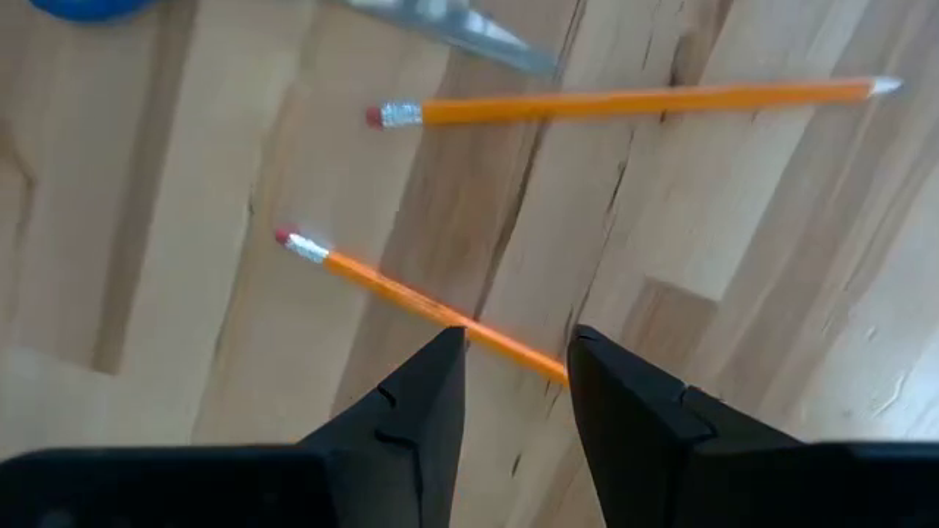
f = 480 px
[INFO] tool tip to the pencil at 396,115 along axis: 8.5 centimeters.
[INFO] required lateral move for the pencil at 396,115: Left.
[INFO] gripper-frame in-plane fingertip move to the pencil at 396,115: 4.1 centimeters left; 4.6 centimeters up.
